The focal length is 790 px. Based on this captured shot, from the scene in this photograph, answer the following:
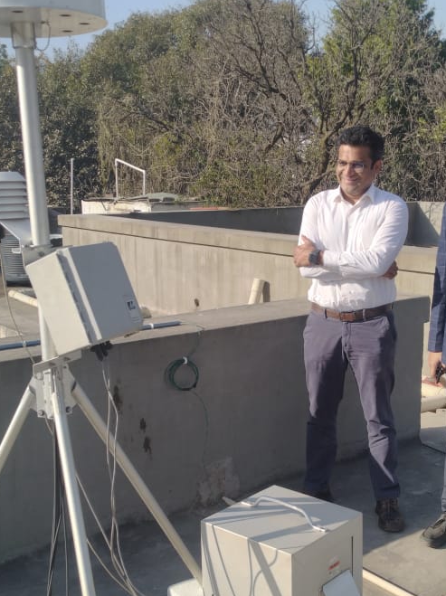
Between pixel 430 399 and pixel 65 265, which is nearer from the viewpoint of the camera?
pixel 65 265

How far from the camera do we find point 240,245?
7714 millimetres

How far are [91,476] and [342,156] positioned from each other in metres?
1.74

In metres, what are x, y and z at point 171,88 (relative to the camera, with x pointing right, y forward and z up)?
(-1.51, 23.71, 6.20)

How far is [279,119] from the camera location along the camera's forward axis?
1546 centimetres

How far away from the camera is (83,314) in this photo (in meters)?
2.05

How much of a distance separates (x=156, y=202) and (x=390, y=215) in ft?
39.0

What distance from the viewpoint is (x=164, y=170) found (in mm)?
18397

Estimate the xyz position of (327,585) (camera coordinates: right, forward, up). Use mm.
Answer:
(308, 2281, -853)

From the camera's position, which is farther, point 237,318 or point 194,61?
point 194,61

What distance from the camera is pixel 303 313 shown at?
4.03 metres

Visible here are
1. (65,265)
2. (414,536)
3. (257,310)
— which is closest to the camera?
(65,265)

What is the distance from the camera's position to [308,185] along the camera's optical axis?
47.9ft

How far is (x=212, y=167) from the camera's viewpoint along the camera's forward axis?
15544 mm

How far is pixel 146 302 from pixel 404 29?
10.2m

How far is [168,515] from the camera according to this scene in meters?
3.53

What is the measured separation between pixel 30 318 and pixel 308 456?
15.5ft

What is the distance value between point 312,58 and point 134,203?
4.62m

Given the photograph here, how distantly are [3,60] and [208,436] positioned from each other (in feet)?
152

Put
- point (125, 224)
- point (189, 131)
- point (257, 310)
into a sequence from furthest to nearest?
point (189, 131) → point (125, 224) → point (257, 310)

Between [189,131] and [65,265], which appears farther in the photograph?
[189,131]

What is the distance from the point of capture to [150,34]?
34594 millimetres

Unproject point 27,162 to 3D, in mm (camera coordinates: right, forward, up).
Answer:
(-530, 2190, 368)
